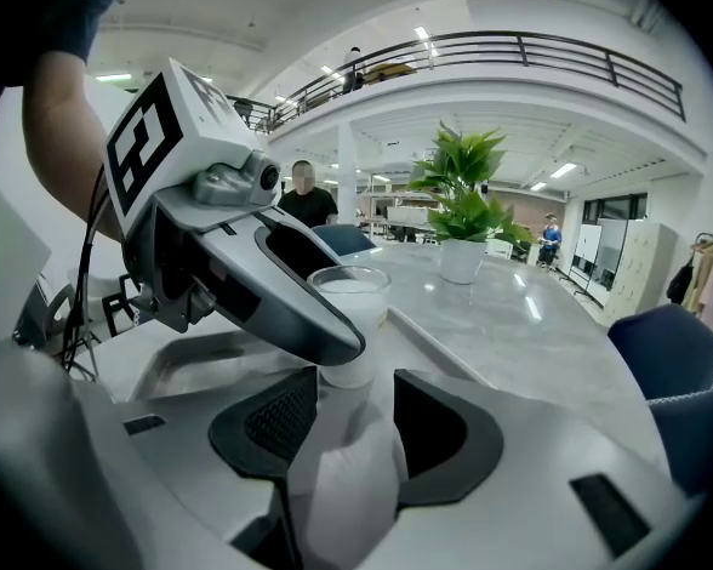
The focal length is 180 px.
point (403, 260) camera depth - 57.3 cm
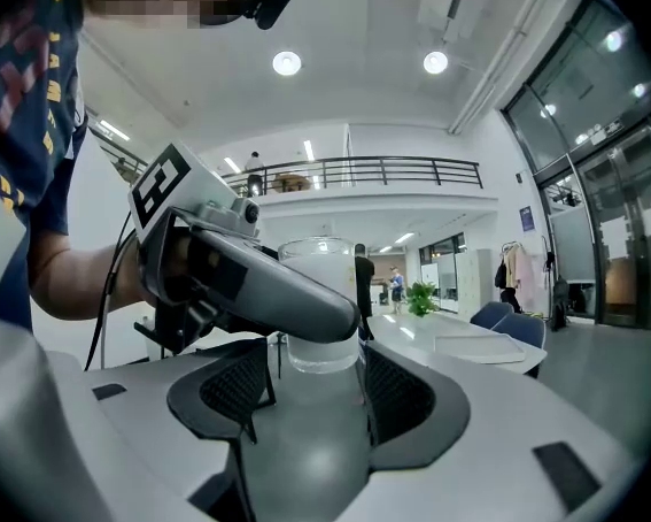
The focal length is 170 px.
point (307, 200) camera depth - 321.8 cm
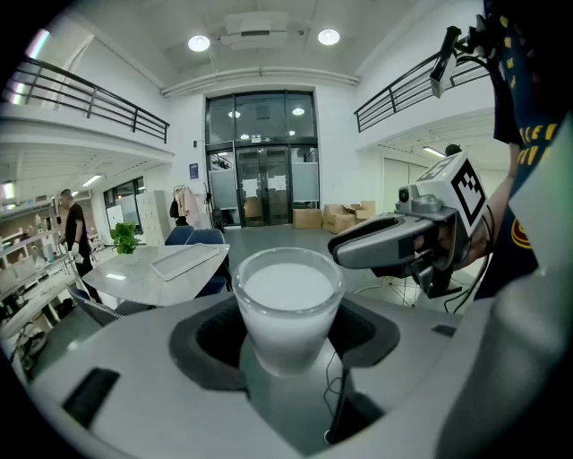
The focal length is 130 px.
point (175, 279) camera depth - 53.6 cm
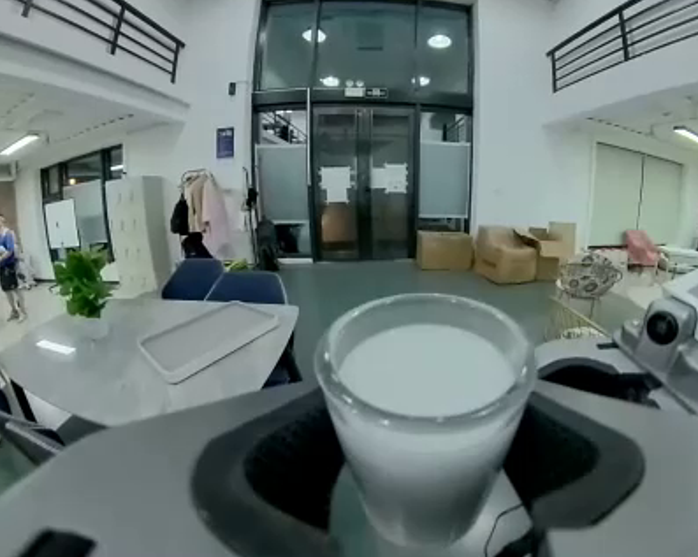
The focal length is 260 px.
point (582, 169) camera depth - 321.8 cm
